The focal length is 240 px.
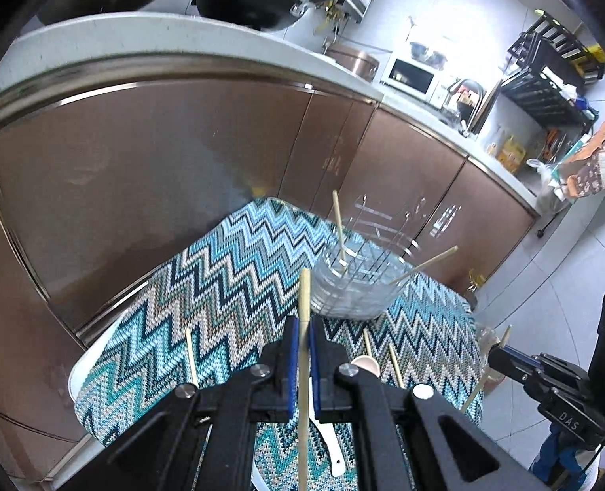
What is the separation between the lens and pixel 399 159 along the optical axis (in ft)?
3.23

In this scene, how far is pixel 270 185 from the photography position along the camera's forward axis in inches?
22.35

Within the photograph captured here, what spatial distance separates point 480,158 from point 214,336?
3.639ft

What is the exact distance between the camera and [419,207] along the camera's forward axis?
1.03 metres

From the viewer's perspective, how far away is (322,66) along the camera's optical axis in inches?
16.08

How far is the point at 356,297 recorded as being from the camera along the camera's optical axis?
1.079 feet

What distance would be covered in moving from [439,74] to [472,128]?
0.39 metres

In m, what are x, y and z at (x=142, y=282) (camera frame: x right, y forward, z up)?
(-0.269, 0.342, -0.059)

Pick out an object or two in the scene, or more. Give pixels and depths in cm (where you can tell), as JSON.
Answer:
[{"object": "wooden chopstick", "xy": [303, 301], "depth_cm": 12.6}, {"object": "zigzag cloth", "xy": [213, 292], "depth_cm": 33.1}, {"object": "clear plastic utensil holder", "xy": [355, 277]}]

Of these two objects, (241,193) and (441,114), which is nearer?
(241,193)

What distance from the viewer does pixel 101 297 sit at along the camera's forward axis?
0.26m

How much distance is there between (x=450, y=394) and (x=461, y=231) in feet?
2.91

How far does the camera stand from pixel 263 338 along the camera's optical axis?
30.3cm

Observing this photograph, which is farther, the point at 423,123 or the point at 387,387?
the point at 423,123

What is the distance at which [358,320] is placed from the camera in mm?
374

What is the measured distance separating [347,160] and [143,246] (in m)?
0.92

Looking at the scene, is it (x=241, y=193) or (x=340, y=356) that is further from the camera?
(x=241, y=193)

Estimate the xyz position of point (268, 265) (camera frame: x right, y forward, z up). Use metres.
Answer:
(-0.058, 0.409, -0.033)
